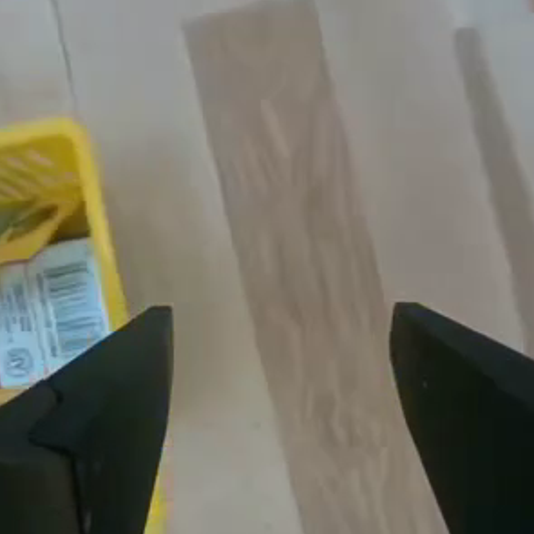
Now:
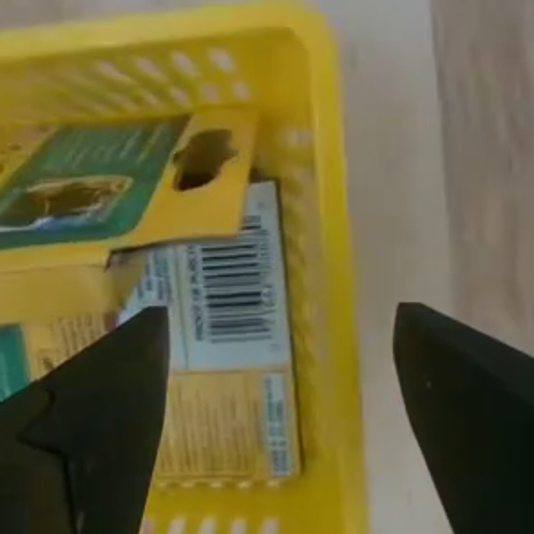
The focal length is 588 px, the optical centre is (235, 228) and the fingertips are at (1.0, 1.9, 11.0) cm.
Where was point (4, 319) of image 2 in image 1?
out of view
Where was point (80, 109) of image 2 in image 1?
out of view
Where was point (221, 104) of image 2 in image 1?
[62, 188]
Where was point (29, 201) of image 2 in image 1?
out of view
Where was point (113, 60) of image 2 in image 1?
out of view
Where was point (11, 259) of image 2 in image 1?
out of view
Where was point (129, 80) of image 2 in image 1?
out of view
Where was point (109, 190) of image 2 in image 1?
out of view
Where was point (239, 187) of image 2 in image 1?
[47, 232]
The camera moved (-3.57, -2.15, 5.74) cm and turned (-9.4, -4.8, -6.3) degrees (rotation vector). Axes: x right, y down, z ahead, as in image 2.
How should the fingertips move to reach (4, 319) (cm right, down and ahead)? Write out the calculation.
In image 1: out of view, so can't triangulate
Depth by eye ≈ 9.1 cm
Right of the camera = (x − centre x) × depth / focal length = (4 − 235) × 9.1 / 588 = -3.6 cm
Down from the camera = (y − centre y) × depth / focal length = (319 − 228) × 9.1 / 588 = 1.4 cm
Offset = (right, down, depth) − fingertips = (-3.6, 1.4, 9.1) − (1.0, 1.9, 11.0) = (-4.6, -0.5, -1.9) cm
Would closing now pinch that exact spot? maybe
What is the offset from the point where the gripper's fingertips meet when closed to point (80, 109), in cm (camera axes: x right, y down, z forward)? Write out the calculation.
In image 1: out of view, so can't triangulate
Depth by eye ≈ 13.0 cm
Right of the camera = (x − centre x) × depth / focal length = (80 − 235) × 13.0 / 588 = -3.4 cm
Down from the camera = (y − centre y) × depth / focal length = (109 − 228) × 13.0 / 588 = -2.6 cm
Offset = (right, down, depth) − fingertips = (-3.4, -2.6, 13.0) − (1.0, 1.9, 11.0) = (-4.4, -4.5, 2.0) cm
Would closing now pinch that exact spot? no
